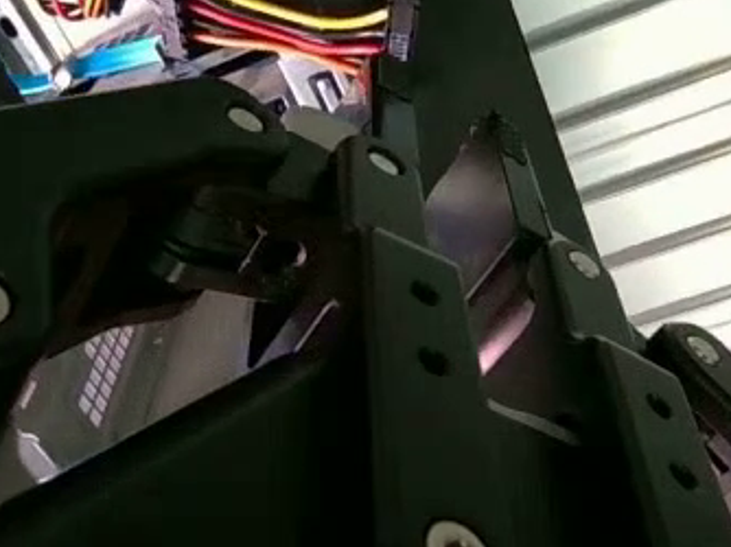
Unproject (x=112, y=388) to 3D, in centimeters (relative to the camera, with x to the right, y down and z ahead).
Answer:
(-8.8, 4.0, 30.6)

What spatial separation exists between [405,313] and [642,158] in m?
0.325

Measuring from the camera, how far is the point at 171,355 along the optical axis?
326 mm

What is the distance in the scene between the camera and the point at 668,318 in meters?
0.436

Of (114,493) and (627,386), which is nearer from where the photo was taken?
(114,493)

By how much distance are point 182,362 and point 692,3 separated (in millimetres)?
247

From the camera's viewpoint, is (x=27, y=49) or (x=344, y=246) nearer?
(x=344, y=246)

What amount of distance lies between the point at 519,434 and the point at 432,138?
0.340 feet

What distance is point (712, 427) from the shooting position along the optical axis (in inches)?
4.48

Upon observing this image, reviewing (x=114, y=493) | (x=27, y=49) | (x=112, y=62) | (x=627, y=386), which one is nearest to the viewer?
(x=114, y=493)

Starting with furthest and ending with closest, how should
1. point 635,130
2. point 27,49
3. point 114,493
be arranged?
1. point 635,130
2. point 27,49
3. point 114,493

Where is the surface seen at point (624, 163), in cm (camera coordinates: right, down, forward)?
(11.7, -5.0, 38.7)

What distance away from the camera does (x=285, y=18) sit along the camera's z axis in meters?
0.164

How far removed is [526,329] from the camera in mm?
121

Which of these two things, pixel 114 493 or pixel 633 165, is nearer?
pixel 114 493

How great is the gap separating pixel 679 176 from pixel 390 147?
11.79 inches

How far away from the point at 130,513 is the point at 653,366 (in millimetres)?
63

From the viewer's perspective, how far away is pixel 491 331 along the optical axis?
0.131m

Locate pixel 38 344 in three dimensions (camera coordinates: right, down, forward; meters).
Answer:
(-0.027, 0.006, 0.071)

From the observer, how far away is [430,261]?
100 millimetres

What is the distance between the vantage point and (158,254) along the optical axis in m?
0.107

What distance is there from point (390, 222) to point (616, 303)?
1.40 inches

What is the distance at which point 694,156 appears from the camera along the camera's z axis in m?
0.386
